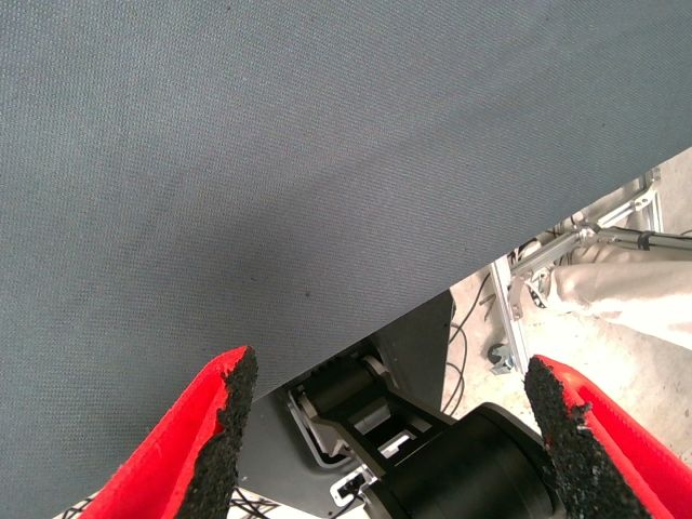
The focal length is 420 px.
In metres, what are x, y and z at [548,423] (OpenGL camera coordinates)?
(0.040, -0.032, -0.084)

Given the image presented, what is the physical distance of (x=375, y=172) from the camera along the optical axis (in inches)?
5.72

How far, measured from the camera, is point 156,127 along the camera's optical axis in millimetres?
116

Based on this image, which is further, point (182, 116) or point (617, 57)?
point (617, 57)

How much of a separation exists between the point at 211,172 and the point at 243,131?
1.6cm

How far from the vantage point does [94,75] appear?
10.9cm

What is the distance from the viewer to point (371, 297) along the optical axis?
0.153 metres

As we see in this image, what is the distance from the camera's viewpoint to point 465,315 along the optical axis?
1.336 m

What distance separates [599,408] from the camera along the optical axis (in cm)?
7.4

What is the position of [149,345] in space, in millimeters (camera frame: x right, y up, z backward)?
(-61, -24, -125)

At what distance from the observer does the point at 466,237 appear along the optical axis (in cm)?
16.6

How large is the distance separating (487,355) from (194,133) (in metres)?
1.410

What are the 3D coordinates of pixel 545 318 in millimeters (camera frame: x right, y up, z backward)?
(661, -188, -1442)

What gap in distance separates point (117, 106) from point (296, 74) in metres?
0.052

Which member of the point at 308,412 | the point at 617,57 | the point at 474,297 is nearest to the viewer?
the point at 617,57

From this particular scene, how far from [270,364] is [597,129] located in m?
0.170

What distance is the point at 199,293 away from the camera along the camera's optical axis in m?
0.128

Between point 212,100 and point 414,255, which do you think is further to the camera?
point 414,255

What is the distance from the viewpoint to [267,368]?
141mm

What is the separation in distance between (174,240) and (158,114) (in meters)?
0.036

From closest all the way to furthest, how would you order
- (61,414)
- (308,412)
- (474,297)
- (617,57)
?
(61,414) < (617,57) < (308,412) < (474,297)

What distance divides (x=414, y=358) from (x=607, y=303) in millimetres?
697

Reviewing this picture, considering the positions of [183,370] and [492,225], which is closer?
[183,370]
